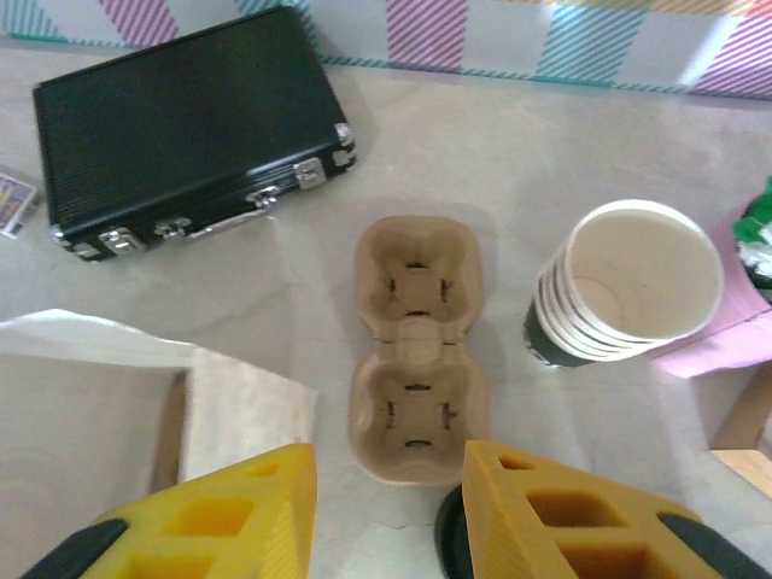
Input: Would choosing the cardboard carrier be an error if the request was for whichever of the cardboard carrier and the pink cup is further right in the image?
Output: Yes
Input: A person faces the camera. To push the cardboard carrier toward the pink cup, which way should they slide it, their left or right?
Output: Left
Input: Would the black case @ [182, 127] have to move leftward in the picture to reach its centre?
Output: No
